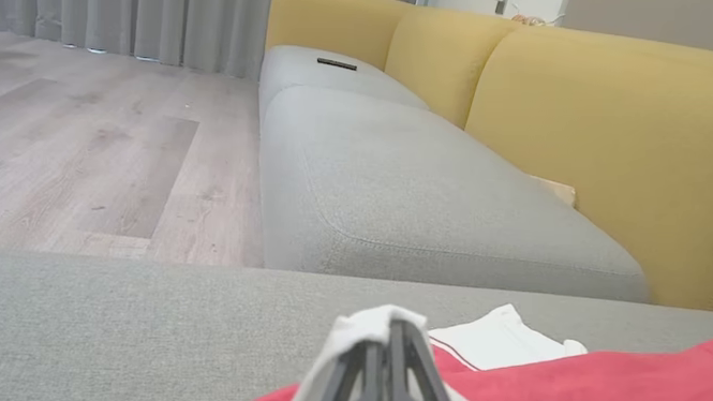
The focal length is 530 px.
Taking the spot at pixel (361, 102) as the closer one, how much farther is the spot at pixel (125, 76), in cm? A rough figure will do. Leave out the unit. 156
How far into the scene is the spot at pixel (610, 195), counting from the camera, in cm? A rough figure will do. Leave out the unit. 100
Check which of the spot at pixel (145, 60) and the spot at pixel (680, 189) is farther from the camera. spot at pixel (145, 60)
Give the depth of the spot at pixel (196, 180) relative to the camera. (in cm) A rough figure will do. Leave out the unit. 171
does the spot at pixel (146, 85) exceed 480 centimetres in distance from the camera no
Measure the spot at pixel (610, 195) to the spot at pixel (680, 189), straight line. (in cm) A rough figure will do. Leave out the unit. 16
